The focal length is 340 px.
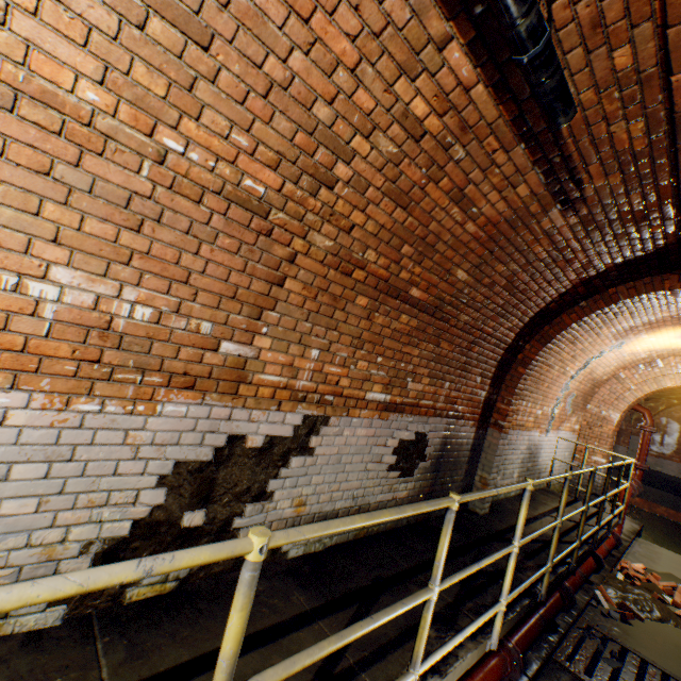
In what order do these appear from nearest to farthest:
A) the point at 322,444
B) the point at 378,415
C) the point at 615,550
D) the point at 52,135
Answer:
the point at 52,135
the point at 322,444
the point at 378,415
the point at 615,550

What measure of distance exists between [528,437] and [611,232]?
4557 millimetres

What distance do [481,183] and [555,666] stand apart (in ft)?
17.3

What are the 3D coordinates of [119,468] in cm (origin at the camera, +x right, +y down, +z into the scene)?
(-131, 76, 203)

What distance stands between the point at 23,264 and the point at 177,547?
1.95 m

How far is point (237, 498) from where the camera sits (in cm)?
259

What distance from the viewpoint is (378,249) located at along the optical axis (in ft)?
9.07

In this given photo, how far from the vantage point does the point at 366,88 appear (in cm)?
189

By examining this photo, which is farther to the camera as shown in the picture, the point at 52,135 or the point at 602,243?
the point at 602,243

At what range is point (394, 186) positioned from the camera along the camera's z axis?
2.44 m

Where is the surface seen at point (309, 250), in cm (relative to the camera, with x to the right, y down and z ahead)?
(-23, -65, 246)

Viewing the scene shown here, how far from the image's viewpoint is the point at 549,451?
25.8 ft

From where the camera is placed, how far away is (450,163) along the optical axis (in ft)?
7.95

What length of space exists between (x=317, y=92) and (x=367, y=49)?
317 millimetres

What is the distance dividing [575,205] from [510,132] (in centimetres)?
122

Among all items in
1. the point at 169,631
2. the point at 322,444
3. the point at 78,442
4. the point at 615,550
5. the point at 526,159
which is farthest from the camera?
the point at 615,550

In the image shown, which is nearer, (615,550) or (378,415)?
(378,415)

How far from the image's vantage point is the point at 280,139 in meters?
1.94

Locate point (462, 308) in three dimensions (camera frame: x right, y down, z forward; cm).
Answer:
(137, -36, 383)

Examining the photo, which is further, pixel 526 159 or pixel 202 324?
pixel 526 159

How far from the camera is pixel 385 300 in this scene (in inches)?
123

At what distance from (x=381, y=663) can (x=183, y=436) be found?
193 cm

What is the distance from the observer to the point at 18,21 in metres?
1.29
